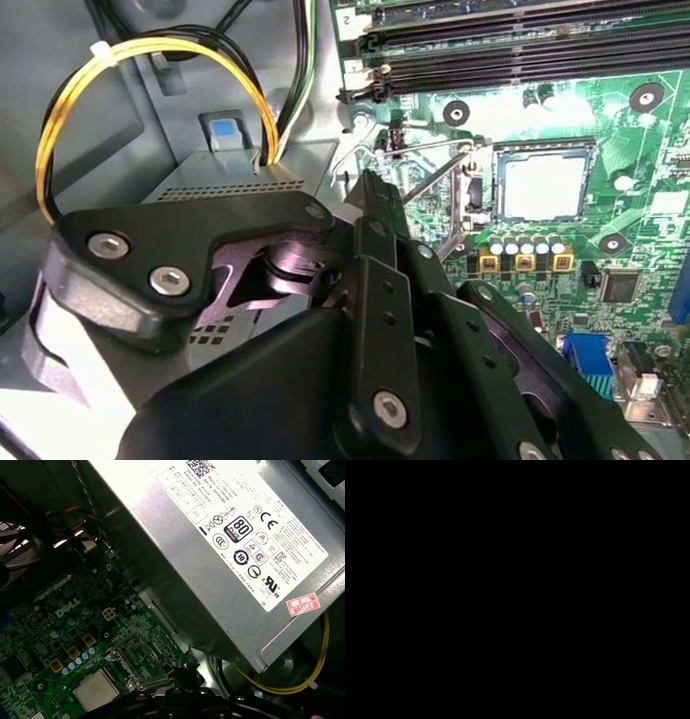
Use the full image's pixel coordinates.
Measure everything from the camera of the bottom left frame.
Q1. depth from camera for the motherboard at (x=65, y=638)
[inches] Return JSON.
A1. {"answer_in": 8.3}

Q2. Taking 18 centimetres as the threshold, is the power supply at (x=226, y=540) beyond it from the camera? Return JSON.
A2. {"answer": false}

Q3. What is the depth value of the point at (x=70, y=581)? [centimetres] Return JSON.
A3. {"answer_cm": 22.0}

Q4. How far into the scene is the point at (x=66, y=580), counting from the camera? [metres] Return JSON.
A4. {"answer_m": 0.220}

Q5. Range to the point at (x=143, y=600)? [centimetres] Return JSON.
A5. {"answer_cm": 23.3}

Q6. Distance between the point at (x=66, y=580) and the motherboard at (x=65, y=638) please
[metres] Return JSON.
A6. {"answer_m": 0.058}

